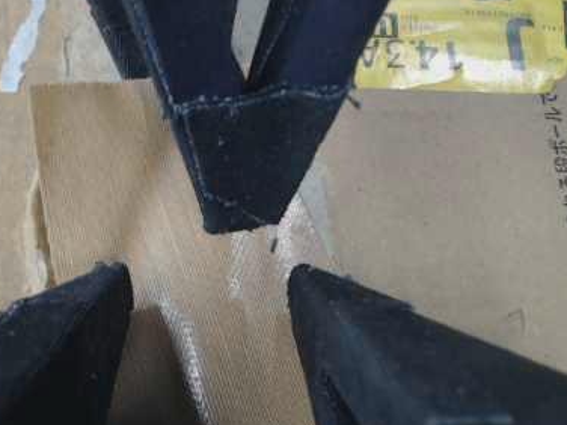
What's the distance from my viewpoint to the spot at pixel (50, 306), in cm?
Approx. 12.4 cm.

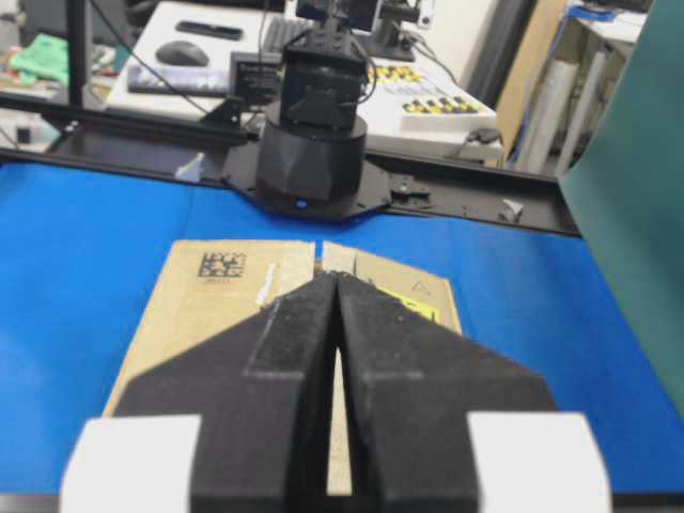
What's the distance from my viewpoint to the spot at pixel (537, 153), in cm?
Approx. 294.4 cm.

